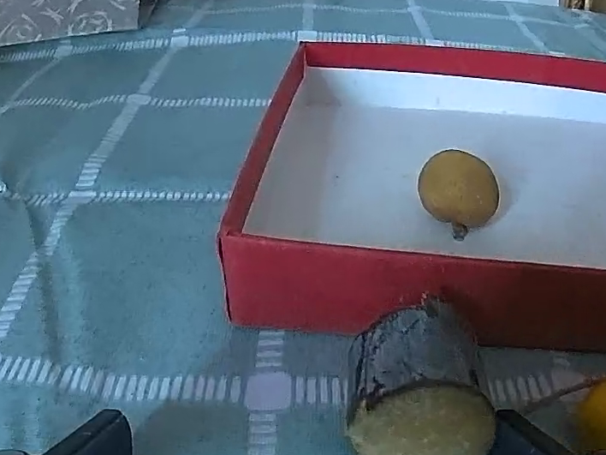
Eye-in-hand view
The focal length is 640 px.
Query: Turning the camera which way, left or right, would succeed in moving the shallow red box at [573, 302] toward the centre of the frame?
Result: right
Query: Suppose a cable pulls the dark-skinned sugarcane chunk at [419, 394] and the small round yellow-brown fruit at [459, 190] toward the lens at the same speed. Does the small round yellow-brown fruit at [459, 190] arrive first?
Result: no
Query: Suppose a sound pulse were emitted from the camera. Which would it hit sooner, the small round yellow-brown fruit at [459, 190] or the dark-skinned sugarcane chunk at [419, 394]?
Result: the dark-skinned sugarcane chunk
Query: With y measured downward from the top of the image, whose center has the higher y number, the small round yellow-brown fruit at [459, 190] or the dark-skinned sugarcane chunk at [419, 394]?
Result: the dark-skinned sugarcane chunk
